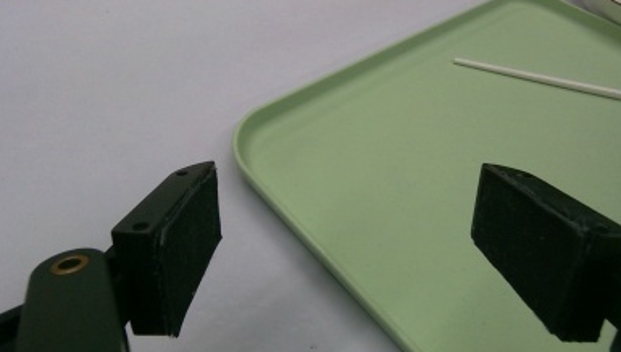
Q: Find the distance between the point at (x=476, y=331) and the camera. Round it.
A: 15 centimeters
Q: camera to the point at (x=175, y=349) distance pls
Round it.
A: 14 centimeters
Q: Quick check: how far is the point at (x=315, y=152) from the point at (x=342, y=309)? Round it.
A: 9 centimeters
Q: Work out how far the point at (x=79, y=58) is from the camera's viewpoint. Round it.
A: 24 centimeters
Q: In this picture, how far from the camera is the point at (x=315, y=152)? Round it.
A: 20 centimeters
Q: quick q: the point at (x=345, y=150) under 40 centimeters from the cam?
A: yes
